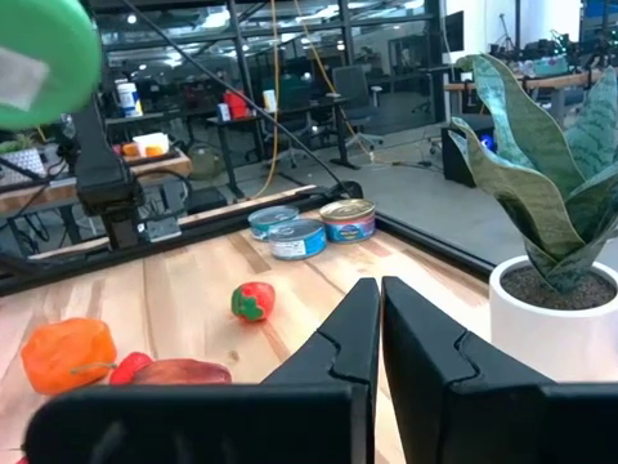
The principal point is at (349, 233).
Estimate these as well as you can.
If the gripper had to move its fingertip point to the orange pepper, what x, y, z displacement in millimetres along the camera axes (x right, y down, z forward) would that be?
[-258, 89, 259]
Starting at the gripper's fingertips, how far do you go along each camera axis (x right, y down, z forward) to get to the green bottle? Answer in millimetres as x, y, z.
[-136, -83, 49]
